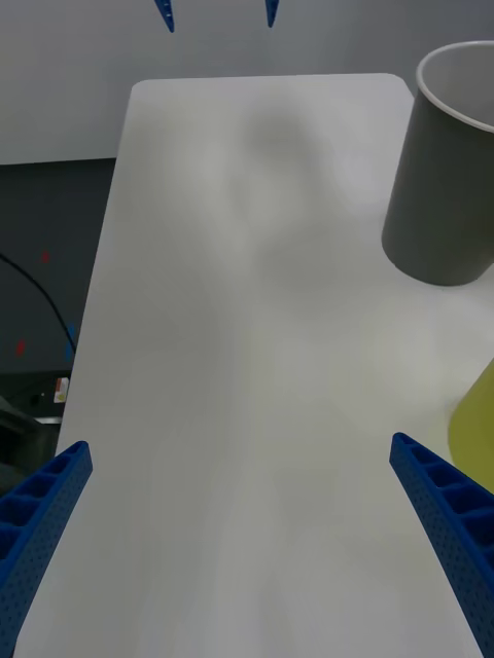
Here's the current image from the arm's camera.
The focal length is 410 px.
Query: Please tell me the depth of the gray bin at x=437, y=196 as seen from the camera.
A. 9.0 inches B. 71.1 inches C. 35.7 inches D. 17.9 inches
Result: D
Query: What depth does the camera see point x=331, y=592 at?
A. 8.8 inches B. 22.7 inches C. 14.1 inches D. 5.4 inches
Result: C
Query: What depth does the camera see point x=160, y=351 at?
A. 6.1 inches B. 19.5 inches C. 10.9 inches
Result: B
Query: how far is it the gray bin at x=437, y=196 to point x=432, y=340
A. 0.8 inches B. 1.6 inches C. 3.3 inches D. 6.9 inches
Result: D
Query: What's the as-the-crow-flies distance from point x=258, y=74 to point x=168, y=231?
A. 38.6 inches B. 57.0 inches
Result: B
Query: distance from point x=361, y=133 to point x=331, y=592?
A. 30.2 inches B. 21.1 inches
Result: A
